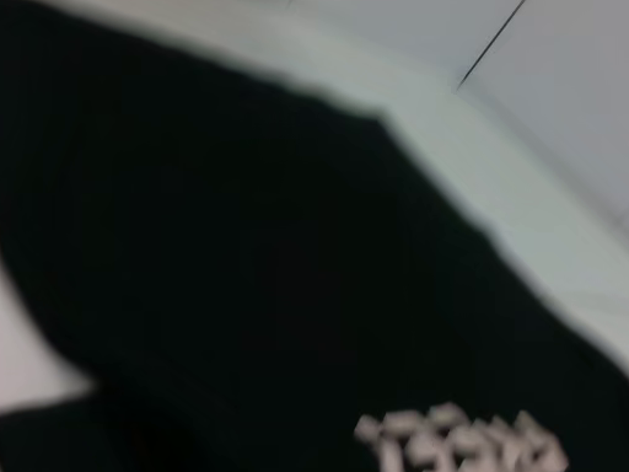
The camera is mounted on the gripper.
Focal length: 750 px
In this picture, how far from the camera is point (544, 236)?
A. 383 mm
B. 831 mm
B
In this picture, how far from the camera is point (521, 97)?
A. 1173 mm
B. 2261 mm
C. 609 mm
A
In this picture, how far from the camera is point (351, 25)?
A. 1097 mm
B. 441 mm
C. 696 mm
A
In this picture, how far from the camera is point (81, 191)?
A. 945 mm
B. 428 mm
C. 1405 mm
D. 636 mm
B
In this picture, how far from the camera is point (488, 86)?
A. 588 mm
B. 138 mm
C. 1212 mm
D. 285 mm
C
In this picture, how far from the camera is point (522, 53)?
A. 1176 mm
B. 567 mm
A
